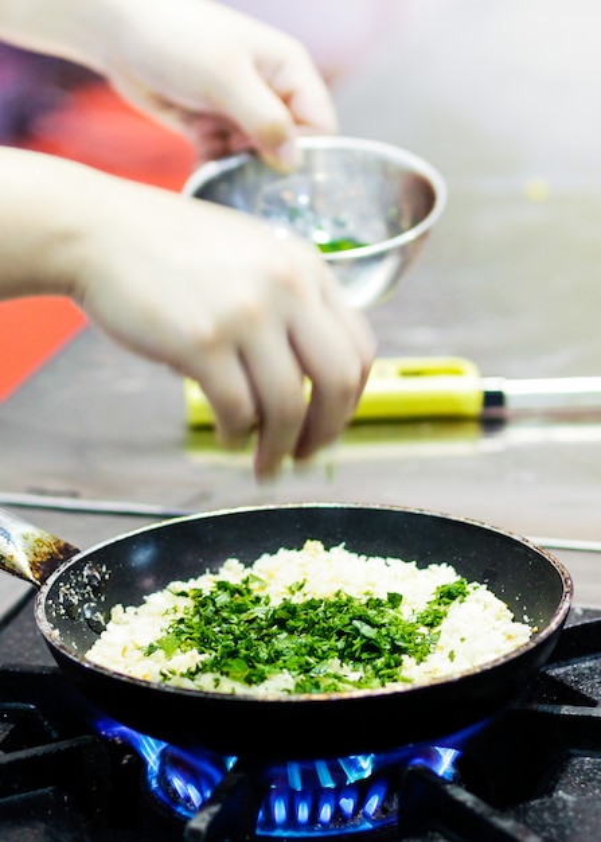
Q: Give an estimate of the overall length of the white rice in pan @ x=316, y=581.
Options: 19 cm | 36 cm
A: 19 cm
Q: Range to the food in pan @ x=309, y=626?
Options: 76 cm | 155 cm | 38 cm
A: 76 cm
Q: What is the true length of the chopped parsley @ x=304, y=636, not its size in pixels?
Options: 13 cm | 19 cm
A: 13 cm
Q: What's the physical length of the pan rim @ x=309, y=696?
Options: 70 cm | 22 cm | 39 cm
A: 22 cm
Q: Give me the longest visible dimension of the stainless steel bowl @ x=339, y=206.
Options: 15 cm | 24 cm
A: 15 cm
